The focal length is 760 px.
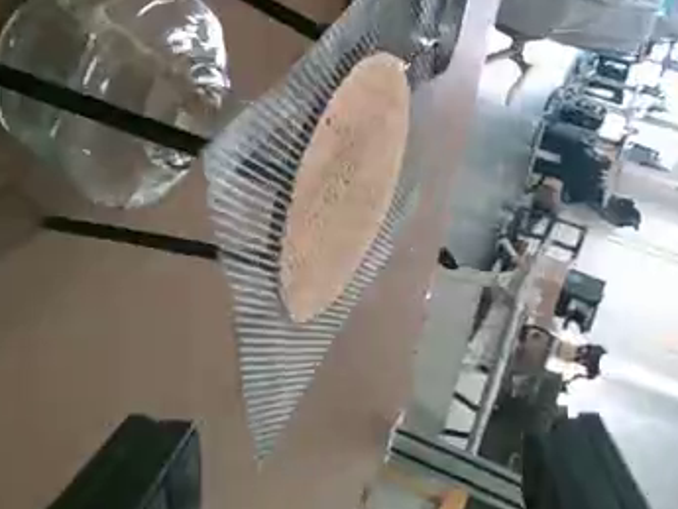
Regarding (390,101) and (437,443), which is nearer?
(390,101)

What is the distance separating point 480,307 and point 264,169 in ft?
9.166

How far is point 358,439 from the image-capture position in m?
0.949

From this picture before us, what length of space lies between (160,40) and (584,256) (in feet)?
21.943

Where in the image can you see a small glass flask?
(97, 152)

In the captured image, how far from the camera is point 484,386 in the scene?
2.851 meters

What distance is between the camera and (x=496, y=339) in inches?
112.46

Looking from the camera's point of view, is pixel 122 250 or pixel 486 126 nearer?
pixel 122 250

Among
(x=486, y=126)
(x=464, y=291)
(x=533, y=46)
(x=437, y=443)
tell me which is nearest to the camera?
(x=437, y=443)

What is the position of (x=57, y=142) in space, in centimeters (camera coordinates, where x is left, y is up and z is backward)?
(8.8, 3.6, -24.6)

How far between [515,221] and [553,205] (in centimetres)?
48.9

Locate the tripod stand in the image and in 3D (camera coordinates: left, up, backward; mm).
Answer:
[83,103], at (65, 39, -200)

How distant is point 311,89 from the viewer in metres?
0.179

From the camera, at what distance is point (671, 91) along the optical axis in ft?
21.217

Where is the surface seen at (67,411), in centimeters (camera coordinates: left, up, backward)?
(12.3, -7.1, -36.9)

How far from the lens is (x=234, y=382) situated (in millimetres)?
534

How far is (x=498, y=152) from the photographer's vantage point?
5321 mm

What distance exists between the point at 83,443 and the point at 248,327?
23.2 cm

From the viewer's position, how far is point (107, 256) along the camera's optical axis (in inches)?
13.81
